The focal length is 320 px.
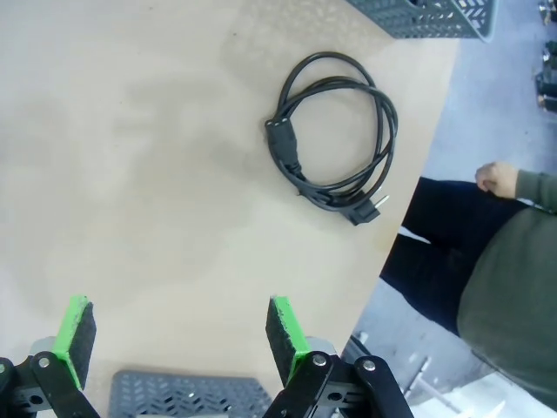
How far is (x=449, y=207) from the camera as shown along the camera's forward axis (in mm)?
685

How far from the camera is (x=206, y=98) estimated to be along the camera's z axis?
0.27 m

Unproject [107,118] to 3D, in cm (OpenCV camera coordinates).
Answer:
(-14.5, -8.2, 23.3)

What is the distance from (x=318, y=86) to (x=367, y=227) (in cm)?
19.0

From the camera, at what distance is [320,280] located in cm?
38.5

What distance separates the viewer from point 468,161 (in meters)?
1.77

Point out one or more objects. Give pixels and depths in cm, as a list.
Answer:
- loose coil [336, 136]: 33.5 cm

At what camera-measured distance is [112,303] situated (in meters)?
0.28

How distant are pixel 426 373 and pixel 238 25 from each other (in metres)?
3.13

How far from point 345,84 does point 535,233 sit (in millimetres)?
488

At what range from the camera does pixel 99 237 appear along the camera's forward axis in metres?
0.26

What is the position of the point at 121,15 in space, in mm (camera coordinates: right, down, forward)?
(-134, -171, 209)

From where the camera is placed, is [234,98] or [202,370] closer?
[234,98]

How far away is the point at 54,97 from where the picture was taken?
206 mm

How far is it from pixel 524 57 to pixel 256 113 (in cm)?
299.0

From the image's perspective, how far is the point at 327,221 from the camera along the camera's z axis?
1.189 feet

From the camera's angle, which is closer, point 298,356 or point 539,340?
point 298,356

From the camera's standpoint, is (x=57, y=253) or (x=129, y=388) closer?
(x=57, y=253)
